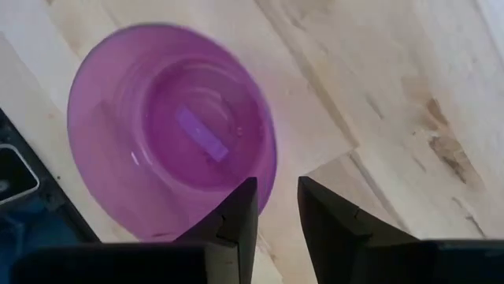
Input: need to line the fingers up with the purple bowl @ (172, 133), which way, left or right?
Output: left
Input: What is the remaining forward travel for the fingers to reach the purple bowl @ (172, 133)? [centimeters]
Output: ~7.3 cm
